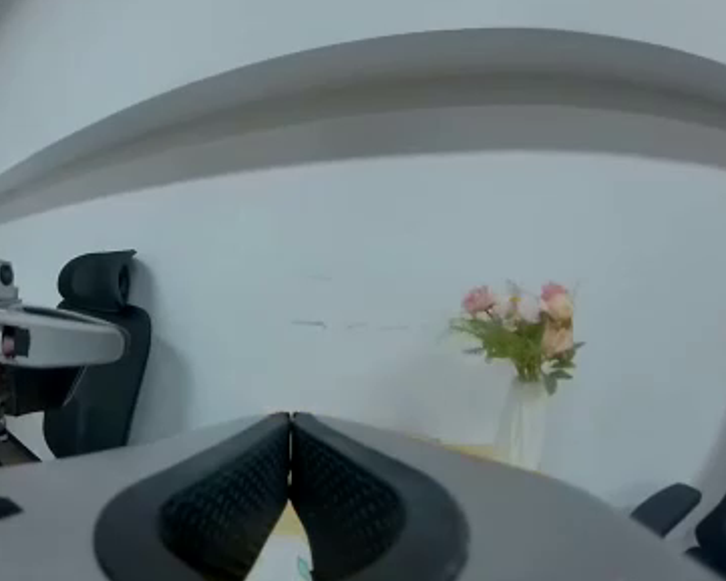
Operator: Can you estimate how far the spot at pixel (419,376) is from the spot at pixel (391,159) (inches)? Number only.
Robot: 17.4
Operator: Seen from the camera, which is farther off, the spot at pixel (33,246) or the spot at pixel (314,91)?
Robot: spot at pixel (33,246)
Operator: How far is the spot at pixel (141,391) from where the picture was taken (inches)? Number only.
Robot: 29.2
